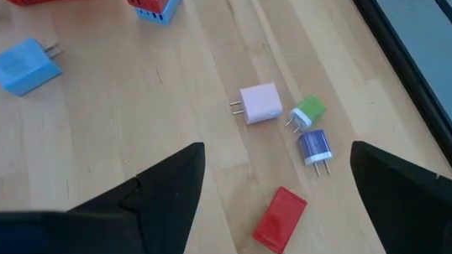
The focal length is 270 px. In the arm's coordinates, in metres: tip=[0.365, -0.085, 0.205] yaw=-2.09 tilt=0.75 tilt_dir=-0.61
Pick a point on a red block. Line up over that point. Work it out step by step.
Red block: at (272, 233)
Going straight down, the gripper lands at: (249, 196)
Offset right in the picture ~ 0.023 m
Offset up in the picture ~ -0.039 m
Picture right, in the arm's axes = (cos(yaw), sin(yaw)) = (cos(-2.09), sin(-2.09)) = (-0.496, -0.868)
Picture up, in the arm's axes = (-sin(yaw), cos(yaw)) = (0.868, -0.496)
Move = offset right * picture right + offset up * picture up = 0.023 * (-0.496, -0.868) + (-0.039) * (0.868, -0.496) = (-0.045, -0.001) m
Goal = tip + move = (0.365, -0.085) + (-0.045, -0.001) = (0.320, -0.086) m
Length of the move = sqrt((-0.045)**2 + (-0.001)**2) = 0.045 m
Lined up before the move (within 0.02 m)? 0.045 >= 0.02, so no
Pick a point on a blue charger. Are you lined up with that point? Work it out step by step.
Blue charger: at (23, 68)
Going straight down, the gripper lands at: (249, 196)
Offset right in the picture ~ -0.263 m
Offset up in the picture ~ 0.134 m
Picture right, in the arm's axes = (cos(yaw), sin(yaw)) = (cos(-2.09), sin(-2.09)) = (-0.496, -0.868)
Picture up, in the arm's axes = (-sin(yaw), cos(yaw)) = (0.868, -0.496)
Move = offset right * picture right + offset up * picture up = -0.263 * (-0.496, -0.868) + 0.134 * (0.868, -0.496) = (0.247, 0.162) m
Goal = tip + move = (0.365, -0.085) + (0.247, 0.162) = (0.612, 0.077) m
Length of the move = sqrt(0.247**2 + 0.162**2) = 0.295 m
Lined up (within 0.02 m)? 0.295 >= 0.02, so no
